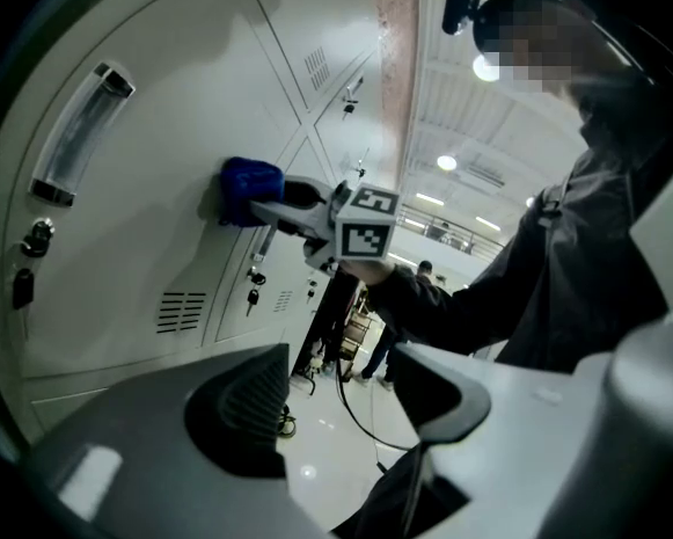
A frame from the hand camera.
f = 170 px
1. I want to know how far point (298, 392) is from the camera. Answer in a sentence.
Looking through the camera, point (298, 392) is about 1.425m away.
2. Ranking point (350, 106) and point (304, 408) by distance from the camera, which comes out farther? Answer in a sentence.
Measured from the camera, the farther of point (350, 106) and point (304, 408) is point (304, 408).
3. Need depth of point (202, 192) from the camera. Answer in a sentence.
The scene depth at point (202, 192) is 0.164m.
